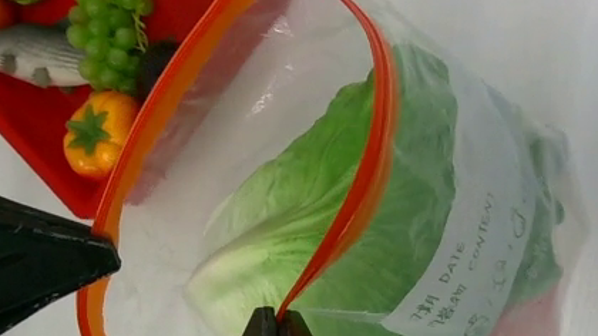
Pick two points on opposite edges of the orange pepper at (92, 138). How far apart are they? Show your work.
Physical span ≈ 7.6 cm
Edge pixels: (78, 174), (113, 91)
Span in the image = sqrt((113 - 78)^2 + (174 - 91)^2) = 90 px
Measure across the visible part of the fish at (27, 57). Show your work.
Physical span ≈ 5.6 cm
Edge pixels: (27, 23), (27, 81)
Span in the image = 81 - 23 = 58 px
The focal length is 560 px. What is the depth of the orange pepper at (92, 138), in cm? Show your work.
Depth = focal length * physical span / span in the image = 560 * 7.6 / 90 = 47.3 cm
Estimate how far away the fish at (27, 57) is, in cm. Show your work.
Depth = focal length * physical span / span in the image = 560 * 5.6 / 58 = 54.1 cm
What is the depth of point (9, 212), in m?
0.20
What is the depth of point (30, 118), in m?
0.51
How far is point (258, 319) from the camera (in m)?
0.14
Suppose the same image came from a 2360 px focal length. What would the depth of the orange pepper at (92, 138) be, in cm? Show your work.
Depth = focal length * physical span / span in the image = 2360 * 7.6 / 90 = 199.3 cm
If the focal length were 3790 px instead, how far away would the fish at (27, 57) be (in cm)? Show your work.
Depth = focal length * physical span / span in the image = 3790 * 5.6 / 58 = 365.9 cm
